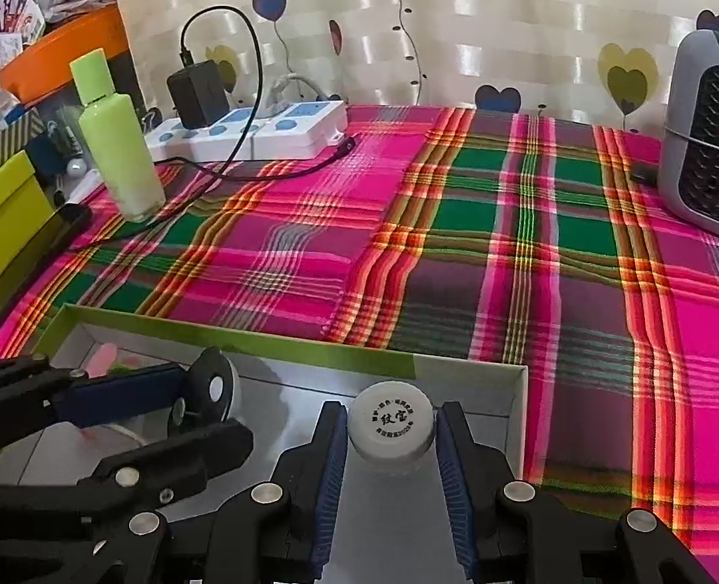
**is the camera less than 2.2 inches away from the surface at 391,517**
No.

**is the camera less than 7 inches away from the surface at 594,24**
No.

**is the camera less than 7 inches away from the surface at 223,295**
No.

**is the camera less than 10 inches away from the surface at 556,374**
Yes.

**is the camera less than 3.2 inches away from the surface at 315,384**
No.

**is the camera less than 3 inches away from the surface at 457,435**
No.

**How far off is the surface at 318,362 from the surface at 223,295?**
~3.9 inches

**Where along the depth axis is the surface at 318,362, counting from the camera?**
Maybe 5.9 inches.

